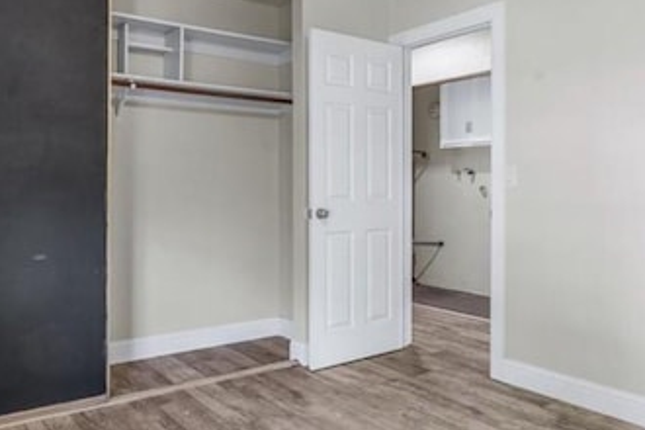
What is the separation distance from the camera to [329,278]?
359cm

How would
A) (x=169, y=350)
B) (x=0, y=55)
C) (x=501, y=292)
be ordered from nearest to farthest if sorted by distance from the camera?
(x=0, y=55)
(x=501, y=292)
(x=169, y=350)

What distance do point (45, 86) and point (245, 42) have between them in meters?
1.59

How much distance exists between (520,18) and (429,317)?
2.79 meters

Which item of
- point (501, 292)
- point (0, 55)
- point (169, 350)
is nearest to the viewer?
point (0, 55)

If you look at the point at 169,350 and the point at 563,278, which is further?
the point at 169,350

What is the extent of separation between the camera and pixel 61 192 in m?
2.84

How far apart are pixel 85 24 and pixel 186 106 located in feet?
3.66

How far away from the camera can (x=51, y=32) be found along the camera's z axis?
9.19 feet

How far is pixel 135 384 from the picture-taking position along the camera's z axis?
10.9 feet

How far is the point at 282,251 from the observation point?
4436mm

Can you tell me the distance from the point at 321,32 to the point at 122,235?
1.86m

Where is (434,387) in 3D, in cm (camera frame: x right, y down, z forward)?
(66, 101, 326)

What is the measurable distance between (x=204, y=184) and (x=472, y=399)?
2.32 metres

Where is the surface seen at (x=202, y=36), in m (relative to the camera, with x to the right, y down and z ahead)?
(-0.82, -1.23, 3.85)

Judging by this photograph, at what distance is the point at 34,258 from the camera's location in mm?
2775

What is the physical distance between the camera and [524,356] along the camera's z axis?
3229 millimetres

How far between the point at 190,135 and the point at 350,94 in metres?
1.19

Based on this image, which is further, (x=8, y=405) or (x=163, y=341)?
(x=163, y=341)

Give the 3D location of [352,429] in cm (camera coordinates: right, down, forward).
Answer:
(15, 103, 271)

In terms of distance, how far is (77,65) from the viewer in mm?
2874

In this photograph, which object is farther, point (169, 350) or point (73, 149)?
point (169, 350)

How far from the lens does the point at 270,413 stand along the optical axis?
290 cm
